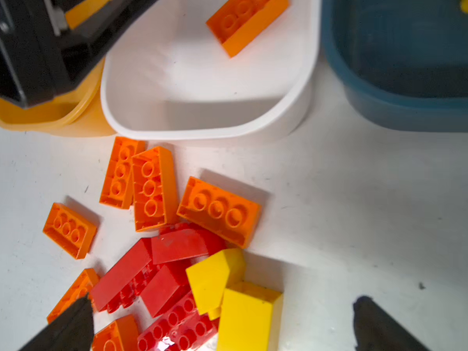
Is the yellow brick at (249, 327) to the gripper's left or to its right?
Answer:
My answer: right.
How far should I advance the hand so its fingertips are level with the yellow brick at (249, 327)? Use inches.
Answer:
Estimated 1.5 inches.
